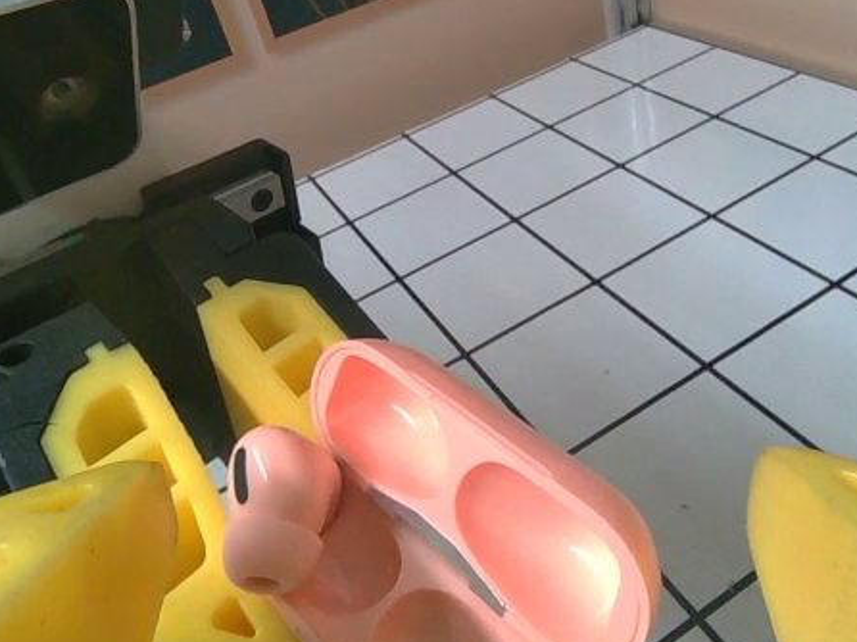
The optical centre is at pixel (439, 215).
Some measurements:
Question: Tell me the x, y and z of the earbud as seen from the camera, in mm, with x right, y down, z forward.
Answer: [-21, 36, 102]

